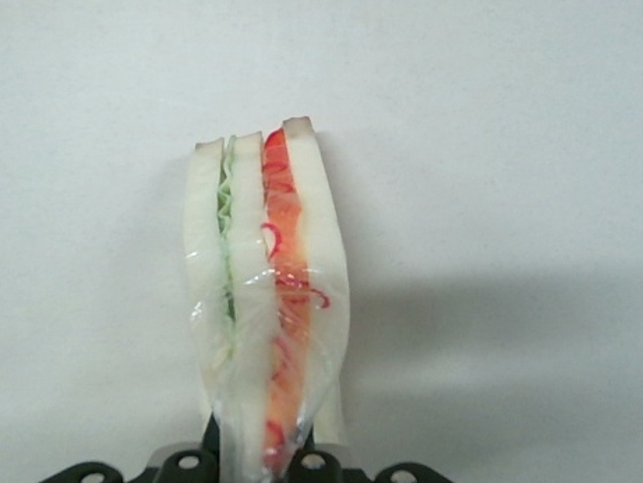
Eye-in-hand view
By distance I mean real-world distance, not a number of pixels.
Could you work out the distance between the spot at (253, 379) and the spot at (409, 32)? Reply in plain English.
The real-world distance between the spot at (253, 379) and the spot at (409, 32) is approximately 6.3 inches.
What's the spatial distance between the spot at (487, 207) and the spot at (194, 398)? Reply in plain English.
Measured in 3D, the distance from the spot at (487, 207) to the spot at (194, 398) is 6.0 inches.
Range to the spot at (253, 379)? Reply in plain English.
The spot at (253, 379) sits 5.4 inches from the camera.
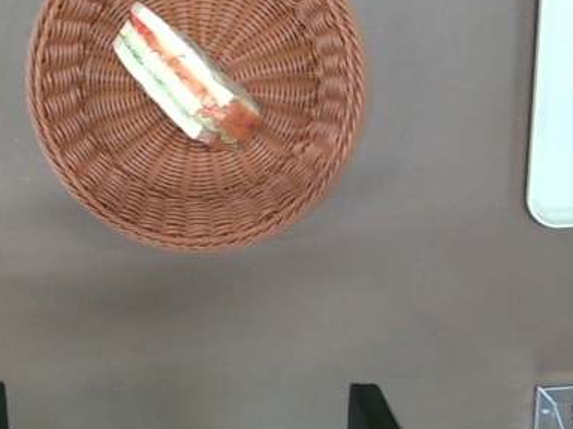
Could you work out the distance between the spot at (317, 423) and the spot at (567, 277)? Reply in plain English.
The real-world distance between the spot at (317, 423) and the spot at (567, 277) is approximately 12.1 inches.
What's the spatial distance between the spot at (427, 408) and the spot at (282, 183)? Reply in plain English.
Measured in 3D, the distance from the spot at (427, 408) to the spot at (282, 183) is 12.4 inches.
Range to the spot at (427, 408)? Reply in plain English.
The spot at (427, 408) sits 26.2 inches from the camera.
